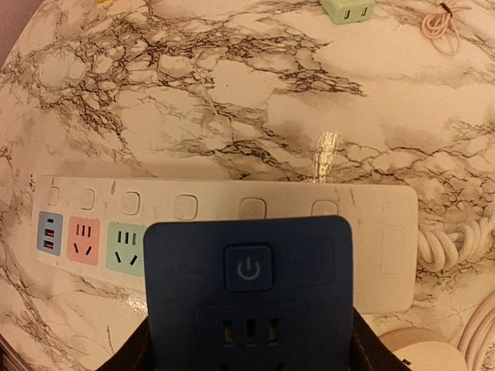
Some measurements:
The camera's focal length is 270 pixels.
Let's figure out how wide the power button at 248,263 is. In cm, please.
Around 1.2cm across.
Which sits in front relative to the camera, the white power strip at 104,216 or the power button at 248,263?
That would be the power button.
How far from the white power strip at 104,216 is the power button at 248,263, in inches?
Best guess: 5.7in.
